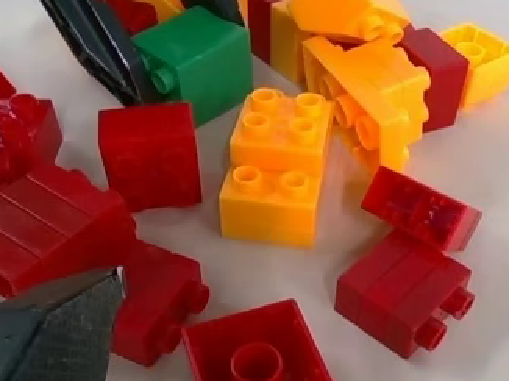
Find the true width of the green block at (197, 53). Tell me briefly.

The green block at (197, 53): about 42 mm.

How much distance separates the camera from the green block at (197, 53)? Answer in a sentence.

I'd estimate 228 mm.

